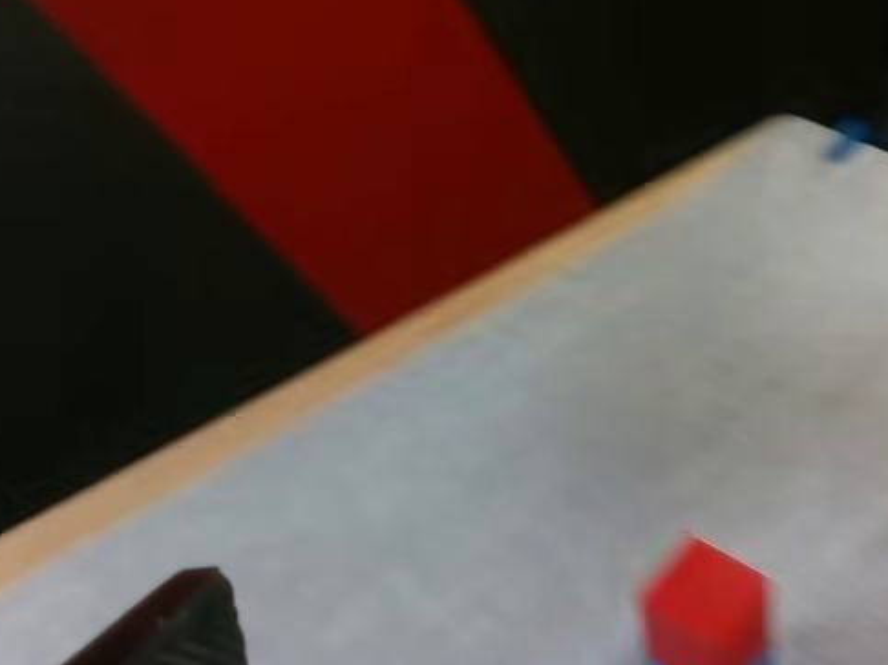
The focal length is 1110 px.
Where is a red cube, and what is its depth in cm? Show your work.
Pixel: (706, 609)
Edge pixels: (652, 582), (766, 656)
Size in the image = √((766 − 652)² + (656 − 582)²) = 136 px
Physical size ≈ 5.9 cm
Depth = focal length × physical size / size in the image = 1110 × 5.9 / 136 = 48.2 cm
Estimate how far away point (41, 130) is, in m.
0.86
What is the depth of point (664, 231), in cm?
80.2
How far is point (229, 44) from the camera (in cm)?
92.1
